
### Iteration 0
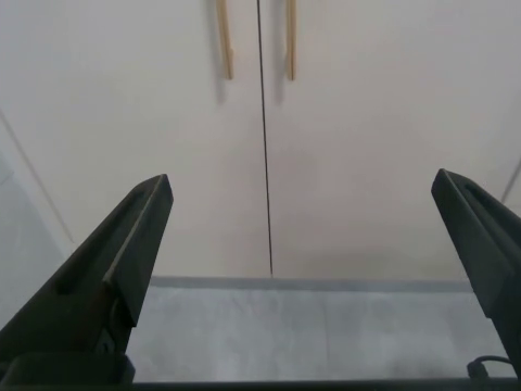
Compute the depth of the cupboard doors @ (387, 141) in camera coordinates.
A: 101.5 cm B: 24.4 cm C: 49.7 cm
C
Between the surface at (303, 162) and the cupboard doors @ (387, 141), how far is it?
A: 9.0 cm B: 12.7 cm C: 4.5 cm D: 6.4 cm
B
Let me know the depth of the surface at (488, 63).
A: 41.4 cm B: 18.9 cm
A
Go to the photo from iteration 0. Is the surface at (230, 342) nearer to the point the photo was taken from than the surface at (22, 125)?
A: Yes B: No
B

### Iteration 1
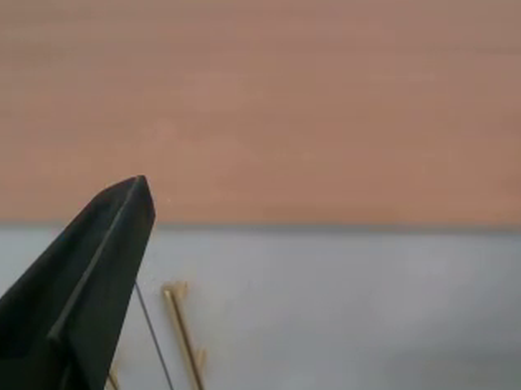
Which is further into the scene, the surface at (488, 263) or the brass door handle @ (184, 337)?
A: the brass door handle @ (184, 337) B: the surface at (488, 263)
A
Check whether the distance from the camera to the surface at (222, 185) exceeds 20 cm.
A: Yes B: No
A
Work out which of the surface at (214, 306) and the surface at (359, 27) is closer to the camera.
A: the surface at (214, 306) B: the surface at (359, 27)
A
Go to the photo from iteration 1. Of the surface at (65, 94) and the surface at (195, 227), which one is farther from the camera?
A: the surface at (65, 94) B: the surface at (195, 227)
A
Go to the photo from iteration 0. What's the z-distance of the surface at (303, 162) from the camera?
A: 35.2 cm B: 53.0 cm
B
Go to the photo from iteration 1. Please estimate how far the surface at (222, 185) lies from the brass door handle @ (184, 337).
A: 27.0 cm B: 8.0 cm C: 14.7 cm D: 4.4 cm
C
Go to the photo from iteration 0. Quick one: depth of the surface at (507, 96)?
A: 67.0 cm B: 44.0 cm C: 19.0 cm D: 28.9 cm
B
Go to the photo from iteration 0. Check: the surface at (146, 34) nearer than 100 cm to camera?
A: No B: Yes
B
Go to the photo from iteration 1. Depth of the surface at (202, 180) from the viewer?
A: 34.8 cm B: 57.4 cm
A
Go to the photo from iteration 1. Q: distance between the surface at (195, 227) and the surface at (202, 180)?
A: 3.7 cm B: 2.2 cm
A
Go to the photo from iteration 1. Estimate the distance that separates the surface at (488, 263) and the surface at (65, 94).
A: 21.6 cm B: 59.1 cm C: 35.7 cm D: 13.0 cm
C
